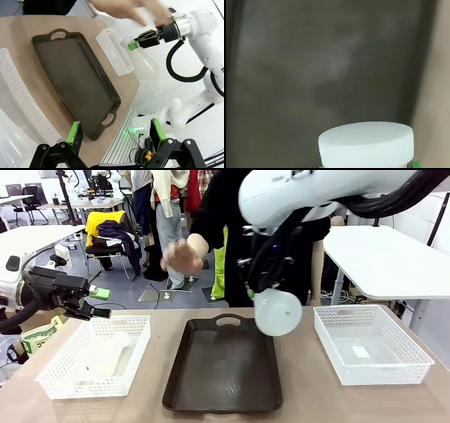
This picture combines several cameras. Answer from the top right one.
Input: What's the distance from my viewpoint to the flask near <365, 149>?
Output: 11.8 cm
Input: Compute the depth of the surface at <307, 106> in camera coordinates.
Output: 35.6 cm
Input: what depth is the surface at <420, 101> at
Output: 33.4 cm
